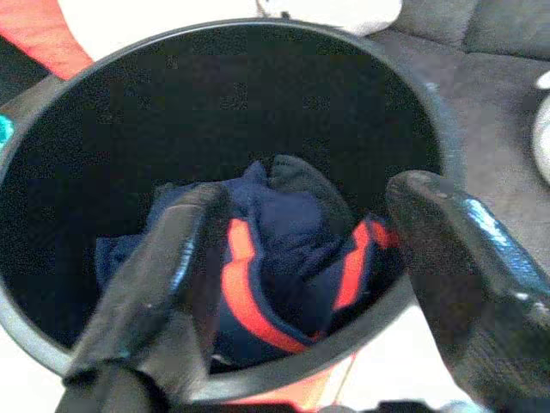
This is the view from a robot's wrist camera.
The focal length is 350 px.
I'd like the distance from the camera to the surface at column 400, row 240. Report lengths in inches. 3.7
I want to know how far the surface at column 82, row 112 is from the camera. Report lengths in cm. 29.2
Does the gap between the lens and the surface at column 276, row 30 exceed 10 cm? yep
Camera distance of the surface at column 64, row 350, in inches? 6.6
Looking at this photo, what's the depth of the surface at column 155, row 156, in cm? 36.3
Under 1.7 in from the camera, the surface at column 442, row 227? nope
